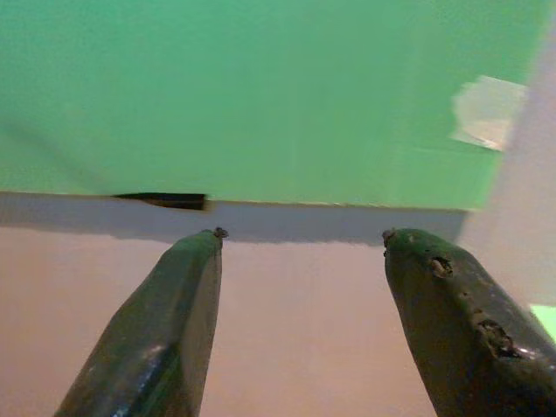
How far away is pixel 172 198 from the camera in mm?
276

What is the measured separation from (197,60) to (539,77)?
0.211 m

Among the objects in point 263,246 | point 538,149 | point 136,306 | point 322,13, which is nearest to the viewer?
point 136,306

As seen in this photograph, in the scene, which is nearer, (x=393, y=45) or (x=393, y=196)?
(x=393, y=45)

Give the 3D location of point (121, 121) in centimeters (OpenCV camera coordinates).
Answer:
(-11.0, -6.1, 24.4)

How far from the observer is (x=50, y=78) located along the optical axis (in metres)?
0.232

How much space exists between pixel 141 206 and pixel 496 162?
0.276 m

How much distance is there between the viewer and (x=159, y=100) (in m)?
0.234

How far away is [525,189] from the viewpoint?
0.259 metres

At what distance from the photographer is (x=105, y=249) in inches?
12.98

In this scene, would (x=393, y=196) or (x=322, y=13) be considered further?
(x=393, y=196)

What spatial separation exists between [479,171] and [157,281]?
0.797 ft

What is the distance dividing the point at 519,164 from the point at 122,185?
0.295 meters

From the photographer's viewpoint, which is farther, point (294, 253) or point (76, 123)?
point (294, 253)

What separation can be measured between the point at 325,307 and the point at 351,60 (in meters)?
0.226

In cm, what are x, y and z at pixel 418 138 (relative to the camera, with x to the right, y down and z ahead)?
(9.4, -4.7, 23.4)

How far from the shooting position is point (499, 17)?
0.195 metres

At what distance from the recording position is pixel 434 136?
23.3 centimetres

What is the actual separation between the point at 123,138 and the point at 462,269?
0.796 ft

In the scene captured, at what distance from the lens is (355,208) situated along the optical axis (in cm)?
28.3

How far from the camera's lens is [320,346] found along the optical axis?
372mm

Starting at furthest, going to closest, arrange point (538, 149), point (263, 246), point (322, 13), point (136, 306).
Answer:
point (263, 246)
point (538, 149)
point (322, 13)
point (136, 306)

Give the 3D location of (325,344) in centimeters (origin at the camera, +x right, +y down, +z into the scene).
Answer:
(5.0, 14.4, 37.0)
